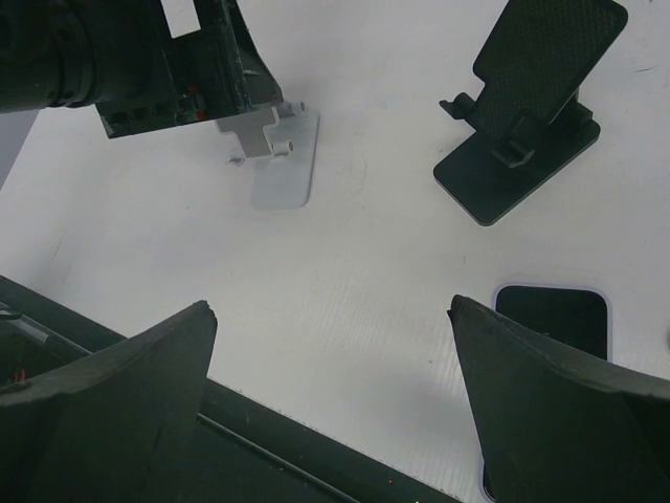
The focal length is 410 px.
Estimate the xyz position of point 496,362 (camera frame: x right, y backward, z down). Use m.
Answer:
(0.042, -0.106, 0.027)

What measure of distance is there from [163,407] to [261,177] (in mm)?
348

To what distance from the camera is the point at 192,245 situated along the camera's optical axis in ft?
1.445

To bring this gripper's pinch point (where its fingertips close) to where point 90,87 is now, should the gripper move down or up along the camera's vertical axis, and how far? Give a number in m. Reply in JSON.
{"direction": "up", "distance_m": 0.106}

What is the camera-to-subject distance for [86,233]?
20.37 inches

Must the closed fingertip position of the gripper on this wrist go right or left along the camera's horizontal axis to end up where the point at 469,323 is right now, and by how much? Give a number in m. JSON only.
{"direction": "right", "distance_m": 0.043}

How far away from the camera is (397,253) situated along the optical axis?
347mm

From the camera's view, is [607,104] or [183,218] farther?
[183,218]

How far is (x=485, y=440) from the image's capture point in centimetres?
11.7

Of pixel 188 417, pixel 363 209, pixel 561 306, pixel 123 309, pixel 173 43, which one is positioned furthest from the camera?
pixel 123 309

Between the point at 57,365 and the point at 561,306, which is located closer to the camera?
the point at 561,306

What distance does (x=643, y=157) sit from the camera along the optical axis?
0.961ft

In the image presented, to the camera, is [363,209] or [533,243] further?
[363,209]

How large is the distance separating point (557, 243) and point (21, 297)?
632 mm

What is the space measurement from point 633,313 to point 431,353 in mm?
137

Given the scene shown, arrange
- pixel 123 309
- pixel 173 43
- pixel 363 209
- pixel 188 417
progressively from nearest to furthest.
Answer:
pixel 188 417, pixel 173 43, pixel 363 209, pixel 123 309

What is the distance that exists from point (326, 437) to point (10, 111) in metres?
0.294

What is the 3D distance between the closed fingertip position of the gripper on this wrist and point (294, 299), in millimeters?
228

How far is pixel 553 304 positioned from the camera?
28.0 centimetres

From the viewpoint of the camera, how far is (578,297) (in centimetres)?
27.5

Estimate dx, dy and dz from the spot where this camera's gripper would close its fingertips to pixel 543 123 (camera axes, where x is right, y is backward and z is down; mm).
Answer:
(127, -95, -98)

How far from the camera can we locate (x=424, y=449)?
0.296 meters

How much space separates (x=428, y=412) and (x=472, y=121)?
0.212 meters

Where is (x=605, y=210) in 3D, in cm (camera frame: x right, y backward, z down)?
(19.5, -29.3, -3.4)

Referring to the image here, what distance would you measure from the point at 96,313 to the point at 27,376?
11.2 centimetres

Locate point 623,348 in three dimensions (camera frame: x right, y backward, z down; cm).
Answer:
(18.9, -26.6, 6.0)

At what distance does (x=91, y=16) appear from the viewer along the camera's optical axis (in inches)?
7.86
